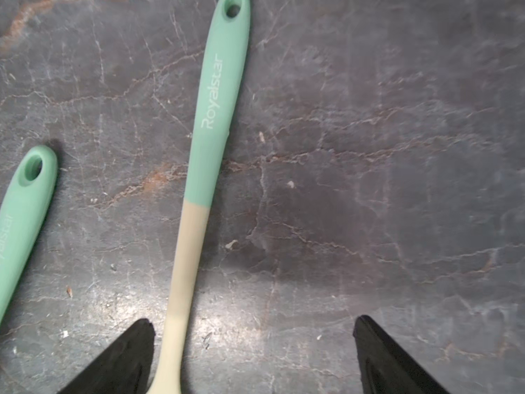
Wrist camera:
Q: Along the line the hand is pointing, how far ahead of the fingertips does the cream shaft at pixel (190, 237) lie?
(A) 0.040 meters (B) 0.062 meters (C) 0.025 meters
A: A
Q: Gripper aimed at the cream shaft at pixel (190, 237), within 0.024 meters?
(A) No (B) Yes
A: A
